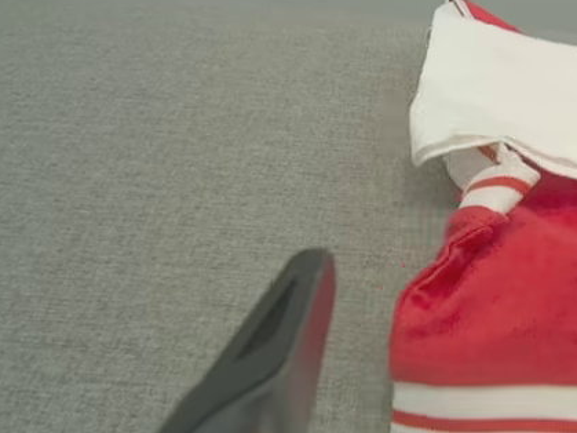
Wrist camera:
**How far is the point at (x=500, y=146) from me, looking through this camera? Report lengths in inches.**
8.5 in

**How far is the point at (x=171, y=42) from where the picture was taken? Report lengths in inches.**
13.2 in

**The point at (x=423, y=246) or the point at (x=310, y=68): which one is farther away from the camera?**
the point at (x=310, y=68)

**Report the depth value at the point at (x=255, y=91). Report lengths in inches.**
11.7 in

